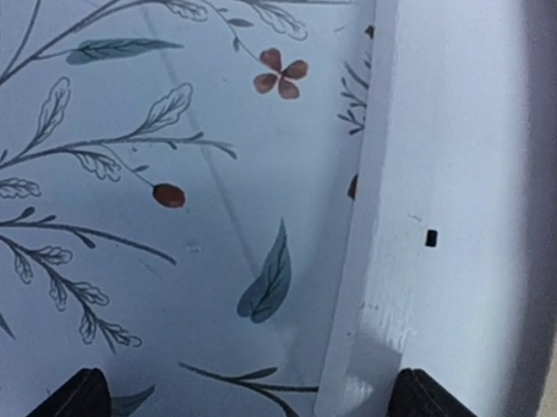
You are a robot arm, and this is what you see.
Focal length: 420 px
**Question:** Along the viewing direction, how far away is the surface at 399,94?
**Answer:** 105 millimeters.

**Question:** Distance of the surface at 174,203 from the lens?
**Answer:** 100 millimeters.

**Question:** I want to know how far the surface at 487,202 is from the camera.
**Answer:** 114 millimeters.

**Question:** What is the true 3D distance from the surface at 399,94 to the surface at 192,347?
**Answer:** 85 millimeters.

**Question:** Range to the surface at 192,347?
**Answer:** 102 millimeters.

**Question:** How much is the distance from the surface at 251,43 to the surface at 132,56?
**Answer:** 31 millimeters.

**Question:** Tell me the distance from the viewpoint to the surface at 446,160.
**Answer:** 110 millimeters.

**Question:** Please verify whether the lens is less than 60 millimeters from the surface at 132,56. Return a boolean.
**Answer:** False

